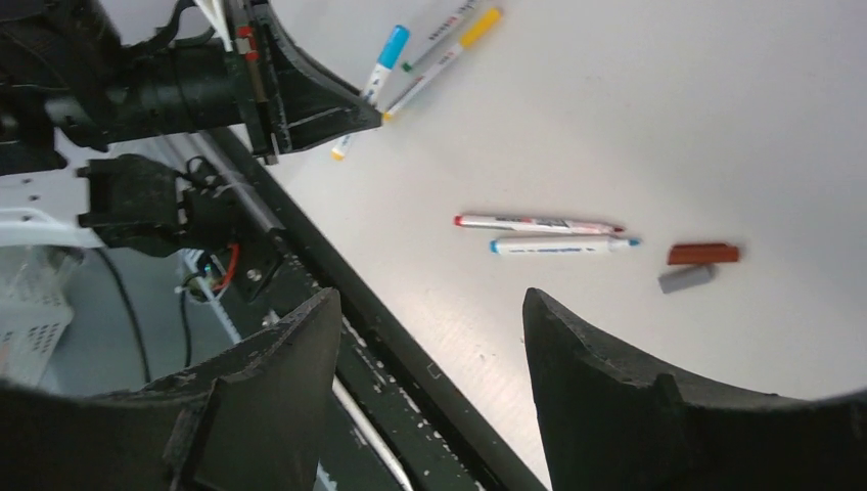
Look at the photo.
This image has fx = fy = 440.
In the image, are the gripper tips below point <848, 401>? no
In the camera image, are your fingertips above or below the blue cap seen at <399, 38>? below
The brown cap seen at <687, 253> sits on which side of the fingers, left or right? right
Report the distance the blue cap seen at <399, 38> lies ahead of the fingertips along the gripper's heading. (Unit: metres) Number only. 0.24
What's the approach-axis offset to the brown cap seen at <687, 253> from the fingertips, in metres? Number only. 0.10
